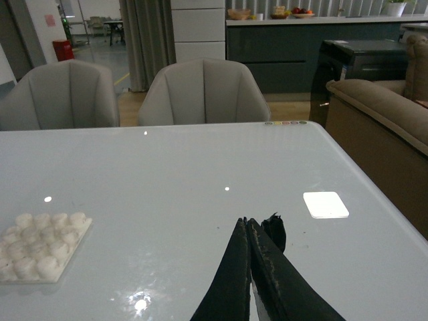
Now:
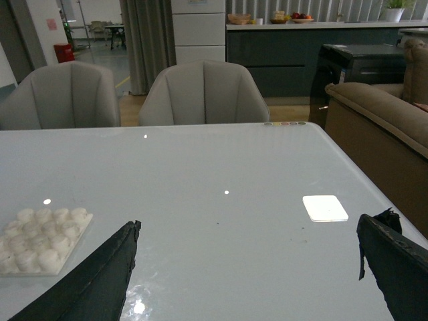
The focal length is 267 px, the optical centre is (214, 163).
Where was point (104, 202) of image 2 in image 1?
[103, 206]
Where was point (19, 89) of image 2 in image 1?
[17, 89]
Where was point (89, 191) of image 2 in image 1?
[89, 194]
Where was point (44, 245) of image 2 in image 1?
[43, 252]
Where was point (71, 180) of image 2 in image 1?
[70, 182]
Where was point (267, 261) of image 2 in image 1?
hidden
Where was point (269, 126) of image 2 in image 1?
[270, 125]
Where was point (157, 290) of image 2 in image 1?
[157, 297]
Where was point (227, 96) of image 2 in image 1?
[227, 95]
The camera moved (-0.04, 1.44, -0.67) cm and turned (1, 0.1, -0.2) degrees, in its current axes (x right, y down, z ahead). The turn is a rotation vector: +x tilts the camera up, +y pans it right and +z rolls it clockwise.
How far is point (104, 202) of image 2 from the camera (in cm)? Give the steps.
In image 1: (103, 206)
Lens distortion: small
Without the rotation = (103, 206) rotated by (-1, -0.1, 0.2) degrees = (102, 210)
Parallax in y = 210 - 202 = 8 px, too small to triangulate
Depth by eye ≈ 54.1 cm
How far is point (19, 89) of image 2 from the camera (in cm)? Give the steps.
In image 1: (17, 89)
Lens distortion: small
Without the rotation = (17, 89) rotated by (-1, -0.1, 0.2) degrees = (17, 93)
Parallax in y = 93 - 89 = 4 px, too small to triangulate
Depth by eye ≈ 98.1 cm
